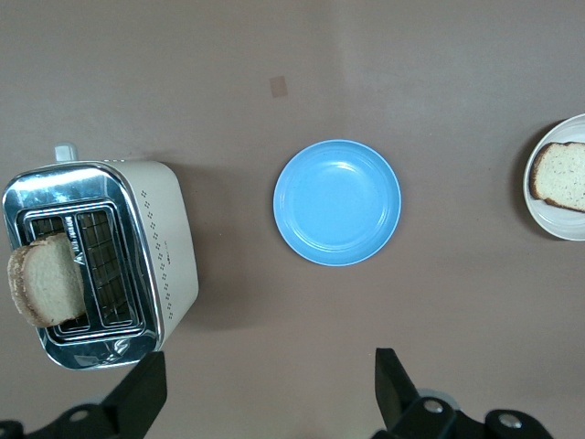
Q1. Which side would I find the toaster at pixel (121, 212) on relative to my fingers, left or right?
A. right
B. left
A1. B

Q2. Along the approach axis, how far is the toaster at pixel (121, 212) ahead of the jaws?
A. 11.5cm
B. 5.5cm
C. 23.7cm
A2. C

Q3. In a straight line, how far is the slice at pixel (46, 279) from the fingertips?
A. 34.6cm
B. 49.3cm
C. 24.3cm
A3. A

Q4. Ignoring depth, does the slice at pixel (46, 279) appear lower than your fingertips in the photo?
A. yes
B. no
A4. B

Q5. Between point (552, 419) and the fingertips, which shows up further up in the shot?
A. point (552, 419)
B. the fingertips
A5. B

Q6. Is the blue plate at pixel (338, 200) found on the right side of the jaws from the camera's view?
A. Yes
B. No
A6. A

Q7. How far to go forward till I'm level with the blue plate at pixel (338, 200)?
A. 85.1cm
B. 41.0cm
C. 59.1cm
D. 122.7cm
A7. B

